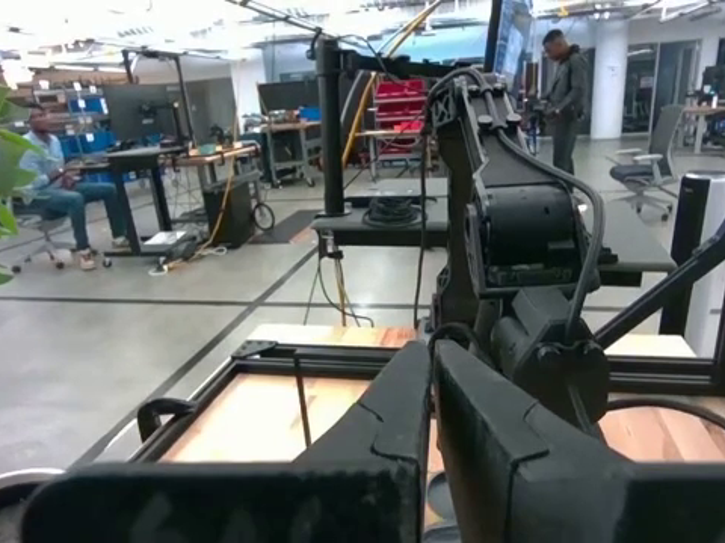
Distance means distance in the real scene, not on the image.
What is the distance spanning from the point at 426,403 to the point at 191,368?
9.450 feet

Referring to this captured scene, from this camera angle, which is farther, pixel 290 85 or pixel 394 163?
pixel 290 85

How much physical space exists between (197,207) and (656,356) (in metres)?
5.197

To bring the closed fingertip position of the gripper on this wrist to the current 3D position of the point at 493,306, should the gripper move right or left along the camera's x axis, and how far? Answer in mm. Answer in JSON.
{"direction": "right", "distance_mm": 79}

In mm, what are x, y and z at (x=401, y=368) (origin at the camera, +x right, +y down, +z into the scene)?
(7, 18, 88)

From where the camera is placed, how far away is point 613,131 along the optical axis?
17.371ft

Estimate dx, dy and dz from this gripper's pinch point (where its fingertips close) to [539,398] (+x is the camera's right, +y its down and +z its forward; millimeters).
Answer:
(89, 55, 172)

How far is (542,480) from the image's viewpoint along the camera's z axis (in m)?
0.051

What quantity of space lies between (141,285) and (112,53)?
2.859m

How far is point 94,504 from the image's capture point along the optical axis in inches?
1.43

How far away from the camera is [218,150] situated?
5.159 m

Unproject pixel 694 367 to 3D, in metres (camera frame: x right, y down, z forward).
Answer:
(0.481, 0.139, 0.679)

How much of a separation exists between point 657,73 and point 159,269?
5.464 m

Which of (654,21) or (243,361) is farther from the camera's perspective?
(654,21)

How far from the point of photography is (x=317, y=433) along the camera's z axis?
650mm

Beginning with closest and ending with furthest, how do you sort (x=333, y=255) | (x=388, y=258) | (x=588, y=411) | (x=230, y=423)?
(x=588, y=411)
(x=230, y=423)
(x=333, y=255)
(x=388, y=258)

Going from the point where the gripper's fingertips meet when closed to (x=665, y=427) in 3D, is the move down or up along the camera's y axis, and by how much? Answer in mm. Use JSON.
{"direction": "down", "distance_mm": 177}

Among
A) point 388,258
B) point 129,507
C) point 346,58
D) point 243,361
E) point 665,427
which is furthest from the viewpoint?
point 388,258

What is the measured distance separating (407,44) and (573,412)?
1161 millimetres

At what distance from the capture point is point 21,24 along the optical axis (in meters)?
5.055

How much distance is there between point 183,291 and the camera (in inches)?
154.28

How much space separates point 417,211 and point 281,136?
204.01 inches

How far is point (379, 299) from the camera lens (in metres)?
3.253

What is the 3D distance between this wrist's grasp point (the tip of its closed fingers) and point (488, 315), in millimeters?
258

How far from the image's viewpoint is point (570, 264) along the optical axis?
1.080 feet

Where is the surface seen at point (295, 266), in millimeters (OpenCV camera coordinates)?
(-572, -44, 4262)

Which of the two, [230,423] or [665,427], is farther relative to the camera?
[230,423]
